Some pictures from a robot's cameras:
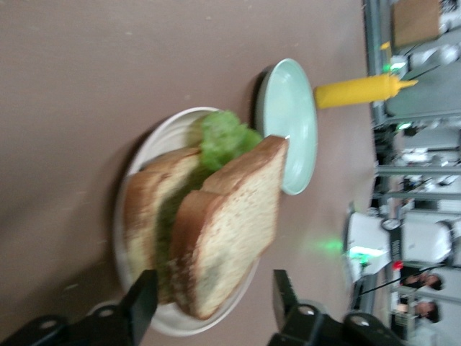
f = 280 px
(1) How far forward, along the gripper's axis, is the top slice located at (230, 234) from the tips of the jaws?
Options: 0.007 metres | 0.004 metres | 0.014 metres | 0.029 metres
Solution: 0.029 metres
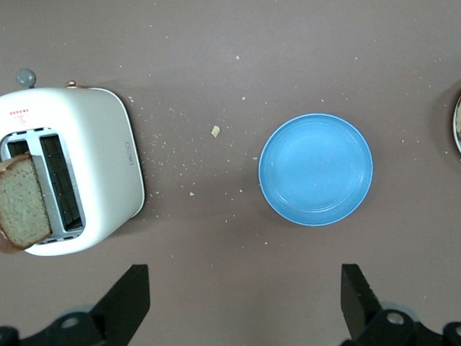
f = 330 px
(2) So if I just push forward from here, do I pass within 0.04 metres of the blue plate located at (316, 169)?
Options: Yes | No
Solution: No
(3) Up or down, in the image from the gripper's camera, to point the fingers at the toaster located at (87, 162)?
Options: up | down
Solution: up
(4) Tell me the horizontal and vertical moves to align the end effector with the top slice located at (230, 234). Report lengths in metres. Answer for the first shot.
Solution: Right: 0.009 metres; up: 0.020 metres.
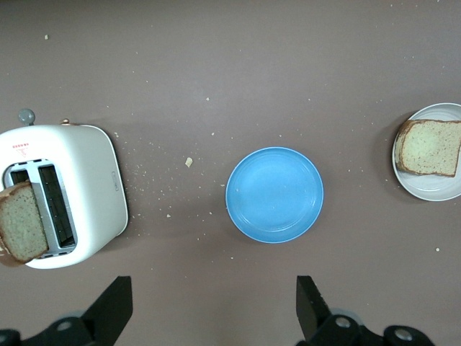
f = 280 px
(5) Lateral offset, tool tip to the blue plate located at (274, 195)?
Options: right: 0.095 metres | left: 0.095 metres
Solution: right: 0.095 metres
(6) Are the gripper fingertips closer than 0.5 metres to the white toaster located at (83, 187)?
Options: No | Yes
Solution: Yes
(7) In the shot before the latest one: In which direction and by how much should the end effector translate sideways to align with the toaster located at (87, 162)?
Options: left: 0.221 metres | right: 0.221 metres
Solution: left: 0.221 metres
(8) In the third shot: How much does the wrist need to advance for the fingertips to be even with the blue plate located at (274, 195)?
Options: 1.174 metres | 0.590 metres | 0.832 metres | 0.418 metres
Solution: 0.418 metres
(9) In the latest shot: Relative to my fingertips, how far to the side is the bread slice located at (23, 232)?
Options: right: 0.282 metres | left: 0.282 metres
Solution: left: 0.282 metres
